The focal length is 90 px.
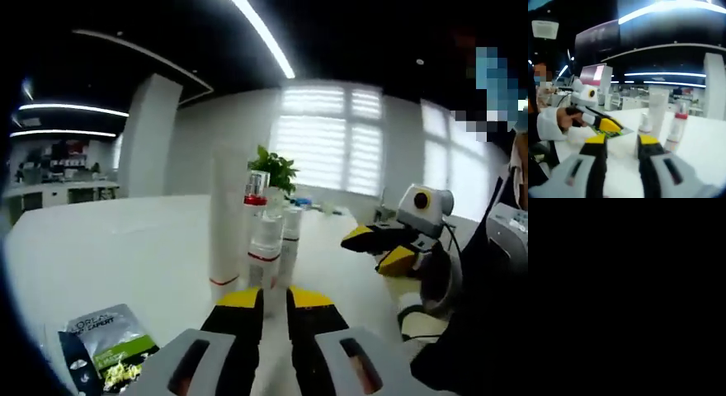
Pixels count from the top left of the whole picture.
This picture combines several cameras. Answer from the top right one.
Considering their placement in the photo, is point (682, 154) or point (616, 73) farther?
point (616, 73)

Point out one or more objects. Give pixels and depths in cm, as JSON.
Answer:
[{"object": "sachet", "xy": [615, 133], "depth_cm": 33.6}]

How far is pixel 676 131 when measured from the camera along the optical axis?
0.14 meters

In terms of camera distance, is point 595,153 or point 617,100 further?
point 617,100

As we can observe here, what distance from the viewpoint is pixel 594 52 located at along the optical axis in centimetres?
71.2

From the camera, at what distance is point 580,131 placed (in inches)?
11.77

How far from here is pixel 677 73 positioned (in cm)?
410.6

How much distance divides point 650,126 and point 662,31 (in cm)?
273.9

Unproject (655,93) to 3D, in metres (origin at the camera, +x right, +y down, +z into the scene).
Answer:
(0.080, -0.017, 0.237)

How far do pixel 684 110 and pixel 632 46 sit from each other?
3.44 meters

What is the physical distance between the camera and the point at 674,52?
266.4 centimetres

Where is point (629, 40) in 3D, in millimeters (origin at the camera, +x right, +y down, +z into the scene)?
(118, -2076, 2548)

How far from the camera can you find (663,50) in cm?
272.8

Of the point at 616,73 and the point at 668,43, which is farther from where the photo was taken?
the point at 616,73

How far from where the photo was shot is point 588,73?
81.1 centimetres

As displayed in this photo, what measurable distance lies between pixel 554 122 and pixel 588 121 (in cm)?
11.6

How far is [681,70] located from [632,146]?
487.3cm

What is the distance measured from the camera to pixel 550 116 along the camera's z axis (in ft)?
0.56
